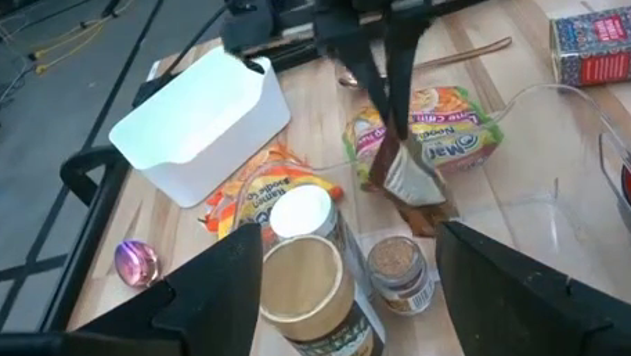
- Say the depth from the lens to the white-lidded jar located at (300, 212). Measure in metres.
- 0.304 m
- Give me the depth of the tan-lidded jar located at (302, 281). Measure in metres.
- 0.263 m
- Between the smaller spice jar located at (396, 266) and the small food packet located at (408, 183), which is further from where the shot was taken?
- the smaller spice jar
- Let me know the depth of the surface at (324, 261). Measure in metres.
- 0.267 m
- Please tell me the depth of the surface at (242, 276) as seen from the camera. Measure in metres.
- 0.083 m
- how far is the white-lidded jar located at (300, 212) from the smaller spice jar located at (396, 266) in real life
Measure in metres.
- 0.076 m
